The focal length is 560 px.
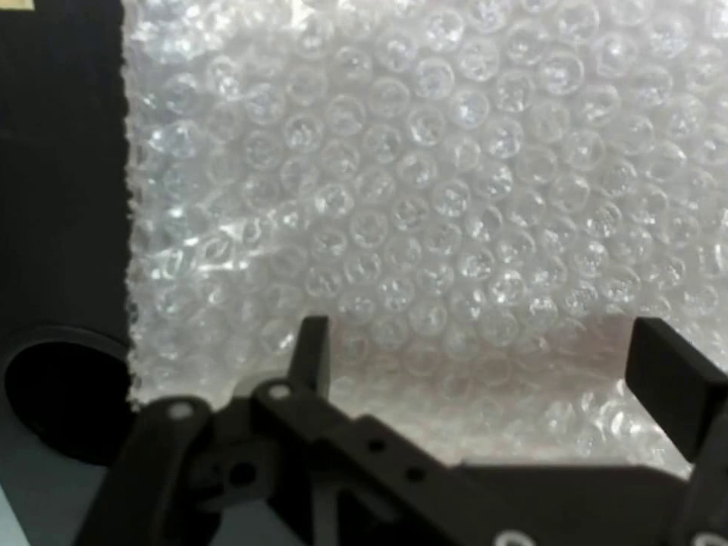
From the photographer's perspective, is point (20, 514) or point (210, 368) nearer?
point (210, 368)

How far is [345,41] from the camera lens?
0.15 meters

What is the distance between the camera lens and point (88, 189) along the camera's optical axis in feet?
0.63

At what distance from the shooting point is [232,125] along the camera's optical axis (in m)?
0.16

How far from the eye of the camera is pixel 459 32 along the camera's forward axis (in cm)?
14.8

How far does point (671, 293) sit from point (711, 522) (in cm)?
10.8

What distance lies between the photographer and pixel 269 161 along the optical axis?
164 millimetres

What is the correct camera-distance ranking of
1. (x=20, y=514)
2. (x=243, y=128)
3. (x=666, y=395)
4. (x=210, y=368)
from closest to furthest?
1. (x=666, y=395)
2. (x=243, y=128)
3. (x=210, y=368)
4. (x=20, y=514)

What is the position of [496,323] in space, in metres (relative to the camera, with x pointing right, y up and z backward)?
(0.041, -0.016, -0.172)

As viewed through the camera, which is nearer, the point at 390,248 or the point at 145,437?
the point at 145,437

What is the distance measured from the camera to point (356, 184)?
0.16 m

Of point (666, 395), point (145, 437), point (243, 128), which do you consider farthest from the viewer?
point (243, 128)

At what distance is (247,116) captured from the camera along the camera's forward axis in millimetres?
160

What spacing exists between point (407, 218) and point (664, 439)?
0.11 metres

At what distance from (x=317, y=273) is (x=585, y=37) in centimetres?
9.9

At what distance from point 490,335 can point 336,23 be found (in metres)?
0.10

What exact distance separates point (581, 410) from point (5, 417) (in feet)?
0.82

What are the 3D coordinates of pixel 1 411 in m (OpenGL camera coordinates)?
(-0.165, -0.063, -0.256)

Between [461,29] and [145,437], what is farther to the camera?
[461,29]

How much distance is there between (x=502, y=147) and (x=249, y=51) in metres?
0.07

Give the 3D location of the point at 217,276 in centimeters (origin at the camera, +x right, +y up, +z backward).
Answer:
(-4.6, -0.1, -17.4)

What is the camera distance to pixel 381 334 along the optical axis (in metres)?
0.18

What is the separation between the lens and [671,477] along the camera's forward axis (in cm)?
9.3
